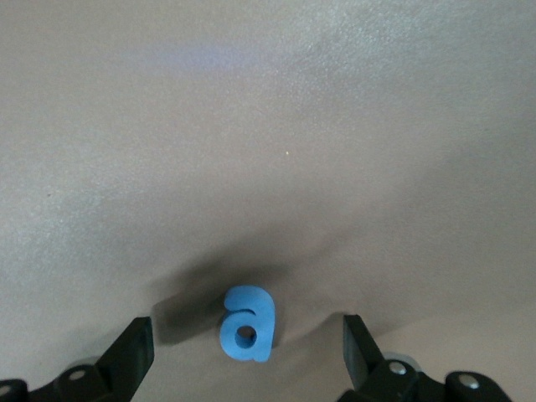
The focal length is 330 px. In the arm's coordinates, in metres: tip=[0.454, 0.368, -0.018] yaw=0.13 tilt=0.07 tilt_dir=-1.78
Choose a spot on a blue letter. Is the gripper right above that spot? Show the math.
Blue letter: pixel (246, 332)
Spot straight below the gripper: (248, 320)
Offset right in the image ≈ 0.000 m
Offset up in the image ≈ 0.002 m
Image right, in the arm's axes = (cos(yaw), sin(yaw)) = (cos(0.13), sin(0.13)) = (0.992, 0.130)
Image up, in the arm's axes = (-sin(yaw), cos(yaw)) = (-0.130, 0.992)
Move = offset right × image right + offset up × image up = 0.000 × (0.992, 0.130) + 0.002 × (-0.130, 0.992) = (0.000, 0.002) m
New position = tip + move = (0.454, 0.368) + (0.000, 0.002) = (0.454, 0.370) m
Length of the move = √(0.000² + 0.002²) = 0.002 m
Lined up (within 0.02 m)? 0.002 < 0.02, so yes
